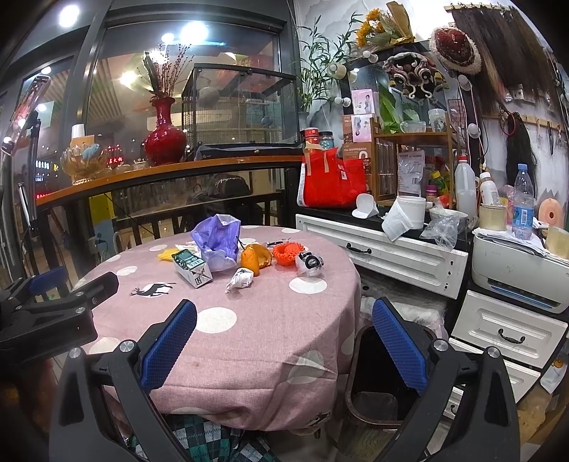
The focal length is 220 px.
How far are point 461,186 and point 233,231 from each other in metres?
0.755

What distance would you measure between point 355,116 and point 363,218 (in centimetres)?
57.5

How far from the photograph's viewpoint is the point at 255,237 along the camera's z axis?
742 millimetres

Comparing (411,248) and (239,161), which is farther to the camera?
(239,161)

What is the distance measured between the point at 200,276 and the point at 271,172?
1.577 meters

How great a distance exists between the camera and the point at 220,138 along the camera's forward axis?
981 mm

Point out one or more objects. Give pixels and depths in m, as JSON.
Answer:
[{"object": "red bag", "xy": [332, 179], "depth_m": 0.885}, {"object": "dark bin", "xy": [373, 383], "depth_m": 0.552}, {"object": "carton", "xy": [192, 265], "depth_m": 0.406}]

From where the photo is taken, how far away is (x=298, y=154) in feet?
3.712

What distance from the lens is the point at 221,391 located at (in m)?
0.193

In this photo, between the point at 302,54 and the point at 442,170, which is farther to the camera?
the point at 302,54

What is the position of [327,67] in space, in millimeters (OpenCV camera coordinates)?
(255, -1040, 1002)

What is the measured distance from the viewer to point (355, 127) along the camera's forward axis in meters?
0.956

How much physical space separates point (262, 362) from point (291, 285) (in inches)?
7.79

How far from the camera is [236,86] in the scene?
96.6 centimetres

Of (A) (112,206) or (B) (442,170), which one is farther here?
(A) (112,206)

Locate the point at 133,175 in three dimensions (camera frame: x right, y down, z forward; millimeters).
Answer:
(-552, -230, 628)

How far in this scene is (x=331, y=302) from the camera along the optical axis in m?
0.349

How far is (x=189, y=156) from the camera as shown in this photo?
942 mm
